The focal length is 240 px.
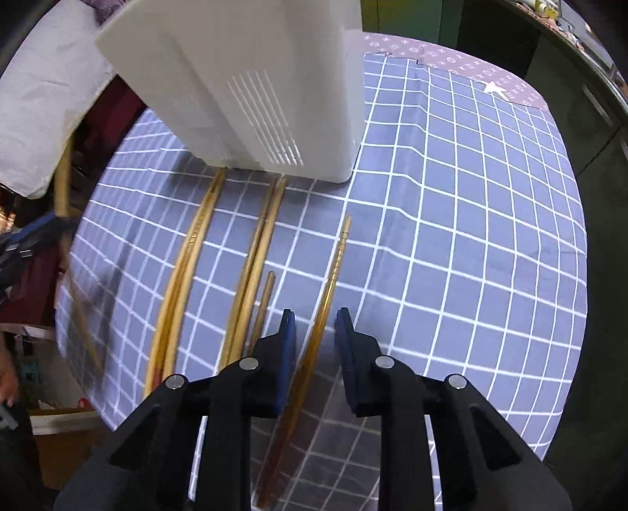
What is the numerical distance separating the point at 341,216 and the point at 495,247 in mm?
112

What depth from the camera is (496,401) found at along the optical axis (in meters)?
0.104

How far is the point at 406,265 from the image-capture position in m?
0.142

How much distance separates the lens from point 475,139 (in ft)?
0.513

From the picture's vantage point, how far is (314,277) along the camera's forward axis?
0.151m

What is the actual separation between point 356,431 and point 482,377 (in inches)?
3.43

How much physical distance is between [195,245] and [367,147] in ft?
0.497

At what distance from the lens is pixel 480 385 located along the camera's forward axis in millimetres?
111

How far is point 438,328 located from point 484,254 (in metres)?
0.060

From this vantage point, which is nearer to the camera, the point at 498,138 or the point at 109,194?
the point at 498,138

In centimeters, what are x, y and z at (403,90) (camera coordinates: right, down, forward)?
(8.9, -16.5, 18.2)

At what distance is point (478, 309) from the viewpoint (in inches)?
4.92

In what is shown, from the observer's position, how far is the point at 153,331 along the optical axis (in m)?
0.162

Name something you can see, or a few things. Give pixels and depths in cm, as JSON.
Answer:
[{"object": "holder", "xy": [251, 87], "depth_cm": 8.9}]

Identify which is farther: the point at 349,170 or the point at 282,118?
the point at 349,170

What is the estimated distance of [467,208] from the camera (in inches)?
5.63

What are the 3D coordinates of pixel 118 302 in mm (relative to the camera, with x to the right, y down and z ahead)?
(-189, 41, 178)
